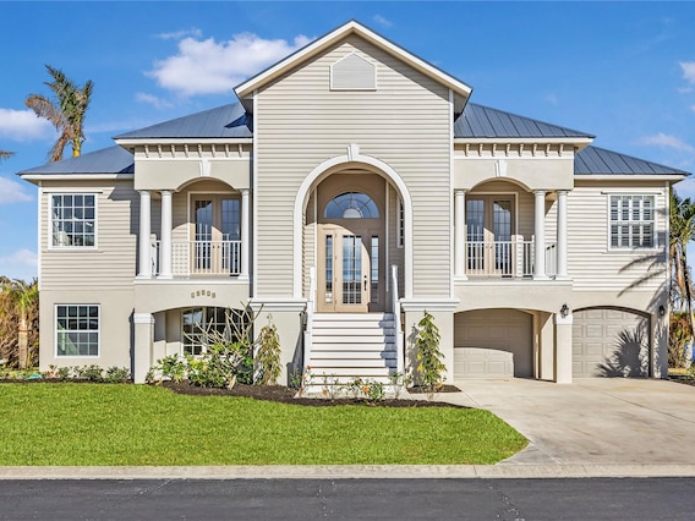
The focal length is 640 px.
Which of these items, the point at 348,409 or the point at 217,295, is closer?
the point at 348,409

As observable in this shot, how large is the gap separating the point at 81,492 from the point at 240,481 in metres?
1.81

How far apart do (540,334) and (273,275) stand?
7389 mm

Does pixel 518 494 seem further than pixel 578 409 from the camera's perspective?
No

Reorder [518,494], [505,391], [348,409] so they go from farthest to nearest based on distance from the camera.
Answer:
[505,391]
[348,409]
[518,494]

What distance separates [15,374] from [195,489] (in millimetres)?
12254

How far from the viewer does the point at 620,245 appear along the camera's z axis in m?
18.0

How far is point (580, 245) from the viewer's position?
17912mm

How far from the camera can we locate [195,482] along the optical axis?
7737 millimetres

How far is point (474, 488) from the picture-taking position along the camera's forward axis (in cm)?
749

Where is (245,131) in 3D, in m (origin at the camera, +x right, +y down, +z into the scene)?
(-2.68, -3.39, 16.73)

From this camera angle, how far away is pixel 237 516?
21.5 feet

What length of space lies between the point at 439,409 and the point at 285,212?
6521mm

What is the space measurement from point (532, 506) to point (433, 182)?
1006cm

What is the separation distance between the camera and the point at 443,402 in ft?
41.7

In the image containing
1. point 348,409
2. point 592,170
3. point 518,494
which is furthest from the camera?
point 592,170

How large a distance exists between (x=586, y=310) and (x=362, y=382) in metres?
8.01

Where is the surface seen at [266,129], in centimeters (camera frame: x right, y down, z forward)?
(-203, -328, 1587)

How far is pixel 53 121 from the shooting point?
2621 cm

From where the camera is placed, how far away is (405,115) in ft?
52.0

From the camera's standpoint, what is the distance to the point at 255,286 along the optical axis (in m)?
15.8

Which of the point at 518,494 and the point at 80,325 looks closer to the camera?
the point at 518,494

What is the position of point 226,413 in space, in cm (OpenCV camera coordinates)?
(-216, 275, 1142)
